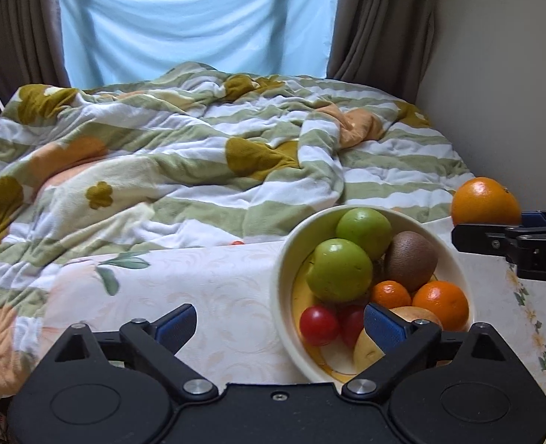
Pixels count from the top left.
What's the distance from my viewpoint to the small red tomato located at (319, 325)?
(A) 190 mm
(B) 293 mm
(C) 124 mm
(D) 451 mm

A

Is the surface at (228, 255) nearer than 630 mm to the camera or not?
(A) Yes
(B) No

A

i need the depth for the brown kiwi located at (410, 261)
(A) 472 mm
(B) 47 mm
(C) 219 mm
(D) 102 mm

C

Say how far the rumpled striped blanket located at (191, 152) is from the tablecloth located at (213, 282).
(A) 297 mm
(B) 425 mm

B

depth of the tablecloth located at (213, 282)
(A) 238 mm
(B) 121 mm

A

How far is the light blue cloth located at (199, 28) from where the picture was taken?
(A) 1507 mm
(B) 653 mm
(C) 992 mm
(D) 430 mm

C

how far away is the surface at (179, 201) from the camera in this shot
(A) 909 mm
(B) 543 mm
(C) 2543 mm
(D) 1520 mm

B

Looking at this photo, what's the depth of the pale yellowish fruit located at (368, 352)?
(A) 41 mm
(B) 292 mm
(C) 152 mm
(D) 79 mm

C

